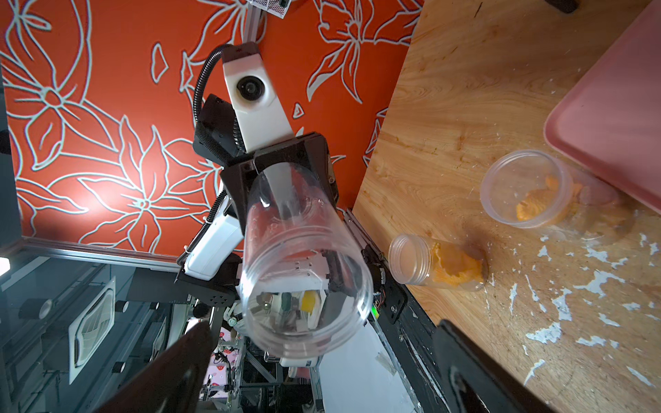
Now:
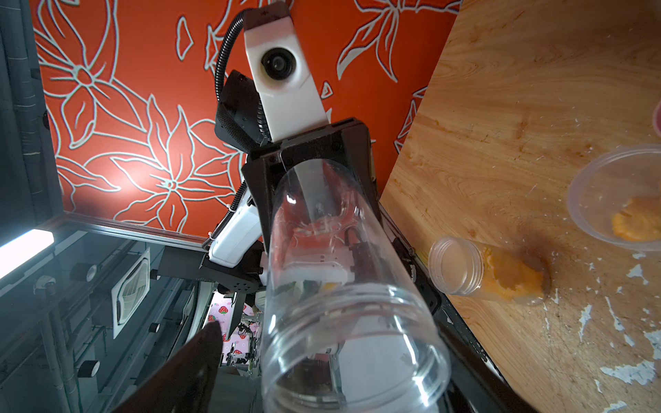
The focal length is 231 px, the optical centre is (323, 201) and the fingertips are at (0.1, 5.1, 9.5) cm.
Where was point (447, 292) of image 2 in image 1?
[405, 283]
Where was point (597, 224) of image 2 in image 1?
[505, 213]
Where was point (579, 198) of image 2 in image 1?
[489, 192]
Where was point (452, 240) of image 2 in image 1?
[406, 237]
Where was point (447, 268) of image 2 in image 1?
[403, 262]
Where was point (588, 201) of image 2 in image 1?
[496, 194]
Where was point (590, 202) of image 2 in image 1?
[498, 196]
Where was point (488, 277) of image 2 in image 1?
[436, 266]
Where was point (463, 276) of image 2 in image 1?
[414, 266]
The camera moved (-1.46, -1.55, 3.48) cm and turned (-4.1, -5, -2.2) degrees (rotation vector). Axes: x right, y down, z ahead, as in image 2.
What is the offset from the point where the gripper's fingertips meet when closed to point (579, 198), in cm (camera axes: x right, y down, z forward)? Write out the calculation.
Match in image 1: (489, 192)
Lens distortion: small
With the camera's turn undone = (489, 192) rotated by (4.1, 5, 2.2) degrees = (523, 181)
Shift in x = 523 − 579 = -56 px
Pixels from centre = 523 − 323 = 200 px
Depth = (focal length × move right − pixels from centre × move ahead) / shift = (231 × (-1.46) − 200 × 3.48) / (-56) = (-337.26 − 696) / (-56) = -1033.26 / (-56) = 18.5 cm
Right of the camera = (x − centre x) × depth / focal length = (579 − 323) × 18.5 / 231 = 20.5 cm
Down from the camera = (y − centre y) × depth / focal length = (198 − 201) × 18.5 / 231 = -0.2 cm
Offset = (right, down, depth) − fingertips = (20.5, -0.2, 18.5) − (0.1, 5.1, 9.5) = (20.4, -5.3, 9.0) cm
Is that point where the fingertips would close? no
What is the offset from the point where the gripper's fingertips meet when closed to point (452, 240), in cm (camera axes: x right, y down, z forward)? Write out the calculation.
Match in image 1: (406, 237)
Lens distortion: small
With the camera's turn undone = (406, 237) rotated by (4.1, 5, 2.2) degrees = (427, 225)
Shift in x = 427 − 452 = -25 px
Pixels from centre = 427 − 323 = 104 px
Depth = (focal length × move right − pixels from centre × move ahead) / shift = (231 × (-1.46) − 104 × 3.48) / (-25) = (-337.26 − 361.92) / (-25) = -699.18 / (-25) = 28.0 cm
Right of the camera ≈ 15.6 cm
Down from the camera ≈ 4.4 cm
Offset = (right, down, depth) − fingertips = (15.6, 4.4, 28.0) − (0.1, 5.1, 9.5) = (15.5, -0.7, 18.5) cm
Is that point where the fingertips would close? no
